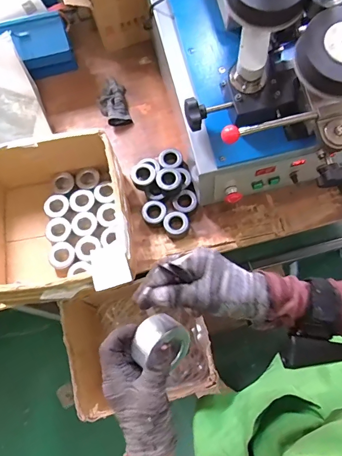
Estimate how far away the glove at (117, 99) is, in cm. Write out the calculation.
Endpoints: (108, 78), (118, 126)
Actual size ≈ 13.7 cm
Size in the image = sqrt((118 - 108)^2 + (126 - 78)^2) = 49 px
Focal length ≈ 360 px
Distance from the camera = focal length * actual size / size in the image = 360 * 13.7 / 49 = 100.7 cm
